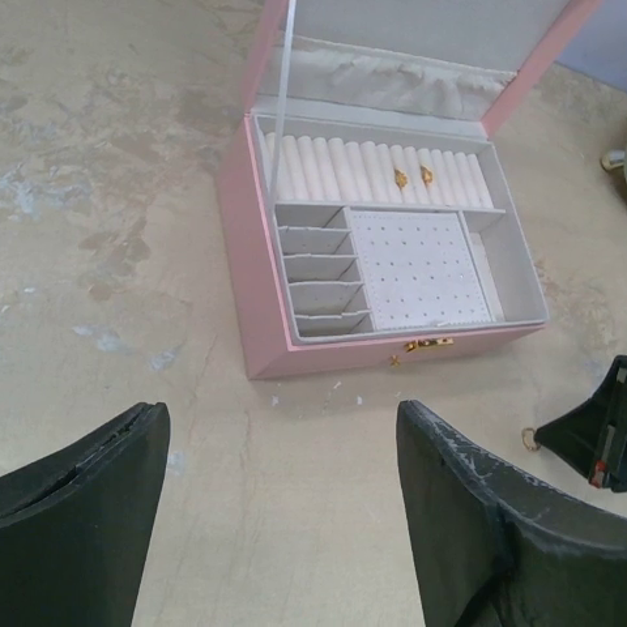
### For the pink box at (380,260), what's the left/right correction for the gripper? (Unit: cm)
5.8 centimetres to the right, approximately.

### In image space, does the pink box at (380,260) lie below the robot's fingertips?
No.

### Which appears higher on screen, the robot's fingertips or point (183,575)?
The robot's fingertips are higher in the shot.

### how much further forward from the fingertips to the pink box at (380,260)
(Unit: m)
Roughly 0.220 metres.

